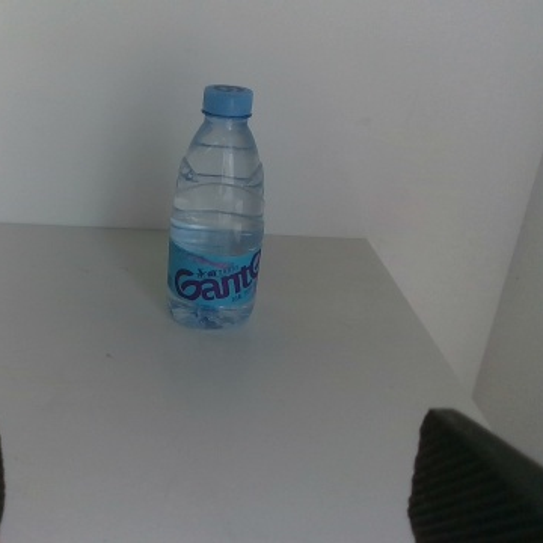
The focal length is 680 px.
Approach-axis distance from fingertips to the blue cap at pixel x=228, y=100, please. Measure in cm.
36.9 centimetres
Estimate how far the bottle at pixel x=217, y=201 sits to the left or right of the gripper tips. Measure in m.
Right 0.021 metres
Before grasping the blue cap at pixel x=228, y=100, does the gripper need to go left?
No
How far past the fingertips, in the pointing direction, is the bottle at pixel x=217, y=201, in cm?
35.7 centimetres
